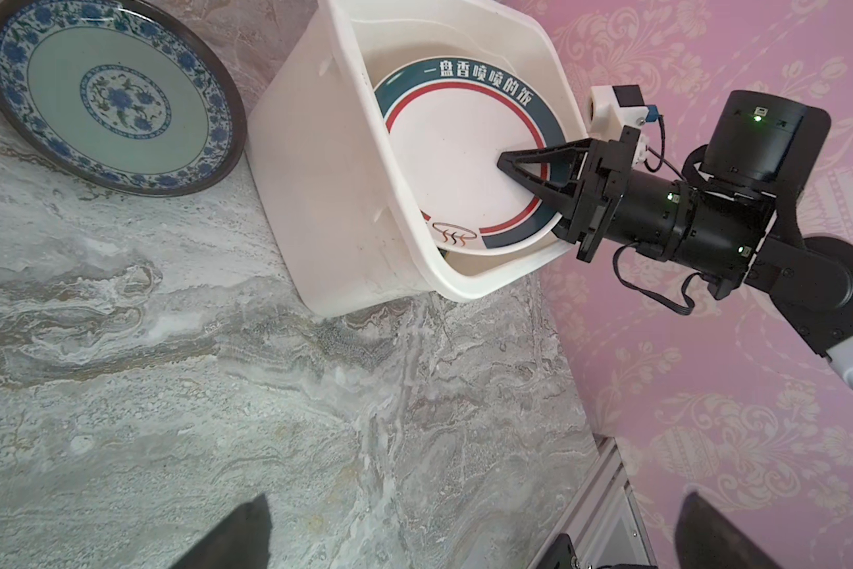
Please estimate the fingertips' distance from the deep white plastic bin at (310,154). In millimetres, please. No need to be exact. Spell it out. Two hundred seventy-three millimetres.
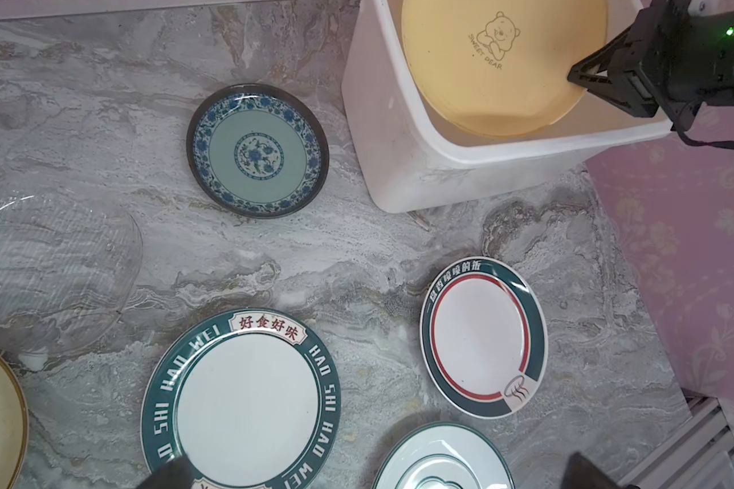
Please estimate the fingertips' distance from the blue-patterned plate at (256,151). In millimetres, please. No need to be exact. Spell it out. Four hundred four millimetres.
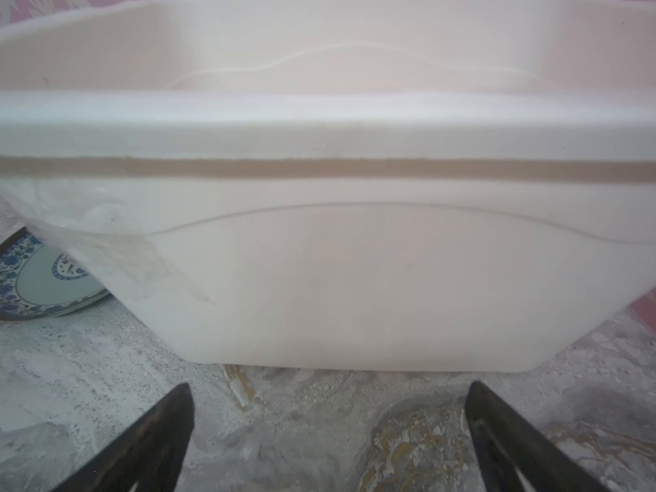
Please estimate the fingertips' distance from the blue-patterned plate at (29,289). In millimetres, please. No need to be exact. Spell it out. Three hundred four millimetres.
